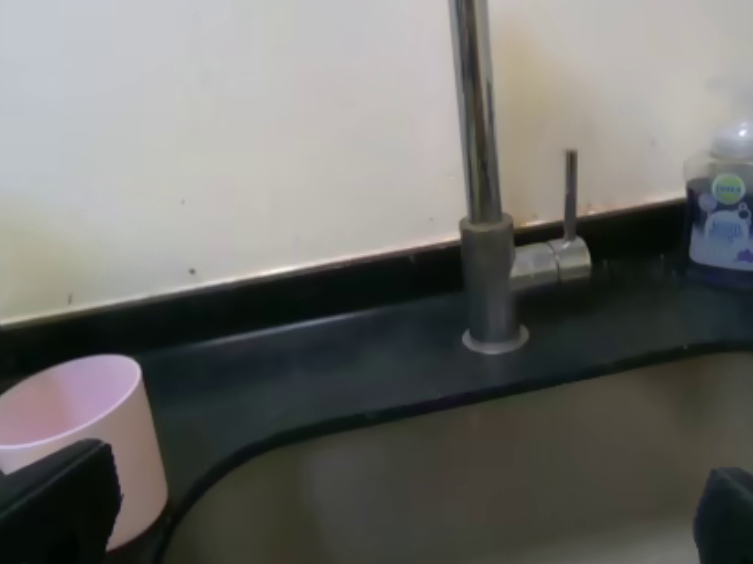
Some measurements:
Compared with the jaws, the soap bottle is off to the right.
To be in line with the chrome faucet, the fingertips should slide 2.5 inches right.
